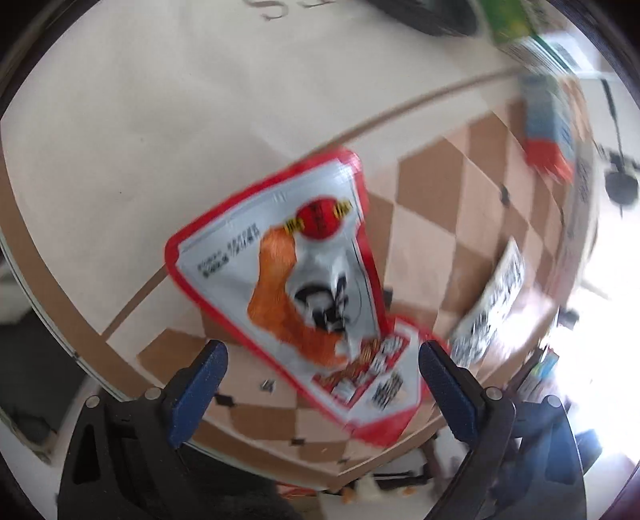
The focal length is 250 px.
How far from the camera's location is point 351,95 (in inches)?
4.25

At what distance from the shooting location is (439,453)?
1.446 m

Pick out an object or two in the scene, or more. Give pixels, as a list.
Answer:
- red-edged snack wrapper (304, 280)

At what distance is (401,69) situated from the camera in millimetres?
108

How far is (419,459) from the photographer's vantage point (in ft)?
4.881

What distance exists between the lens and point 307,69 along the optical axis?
9.6 centimetres

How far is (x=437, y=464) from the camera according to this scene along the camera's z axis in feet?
4.475

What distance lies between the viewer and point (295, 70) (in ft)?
0.309

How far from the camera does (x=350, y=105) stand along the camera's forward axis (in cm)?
11.0
